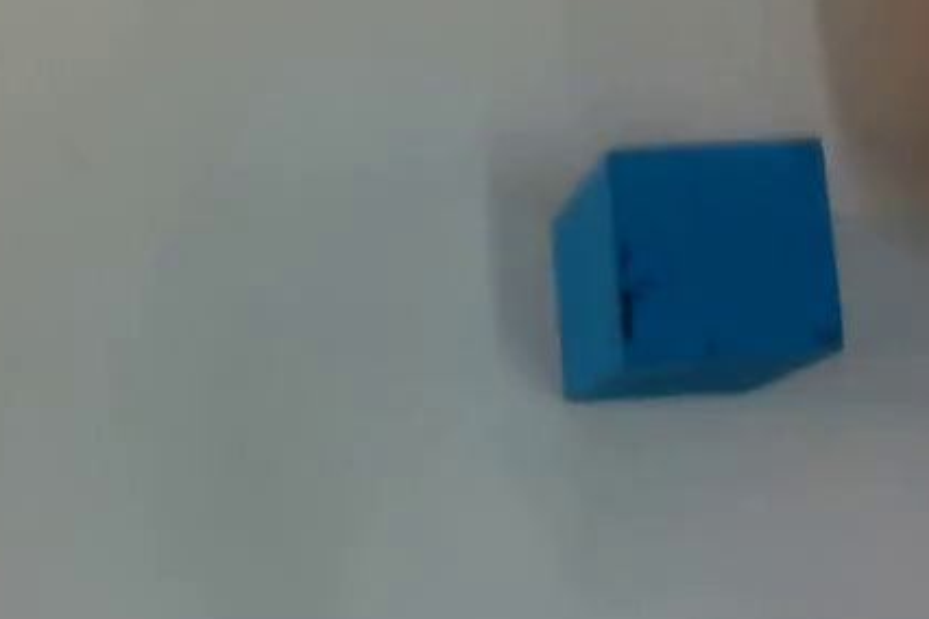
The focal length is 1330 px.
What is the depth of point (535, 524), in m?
0.34
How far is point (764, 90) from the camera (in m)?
0.36
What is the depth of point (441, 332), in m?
0.35
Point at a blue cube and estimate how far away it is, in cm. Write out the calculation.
Position in the image: (698, 282)
Edge pixels: (556, 279), (834, 258)
Span in pixels = √((834 − 556)² + (279 − 258)²) = 279 px
True span ≈ 6.7 cm
Distance = focal length × true span / span in pixels = 1330 × 6.7 / 279 = 31.9 cm
